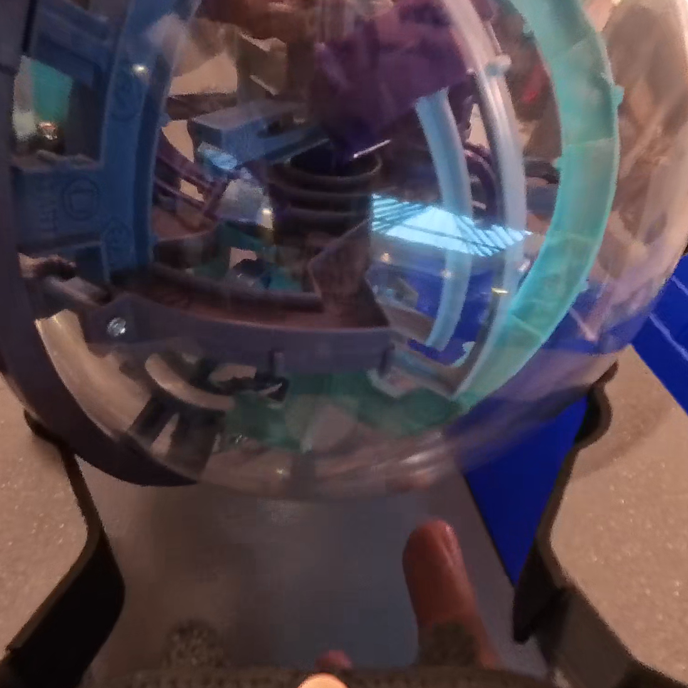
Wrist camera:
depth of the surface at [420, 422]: 88 millimetres.
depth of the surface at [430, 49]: 72 millimetres.
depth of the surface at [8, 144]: 62 millimetres.
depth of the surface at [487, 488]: 241 millimetres.
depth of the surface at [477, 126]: 75 millimetres.
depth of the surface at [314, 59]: 71 millimetres.
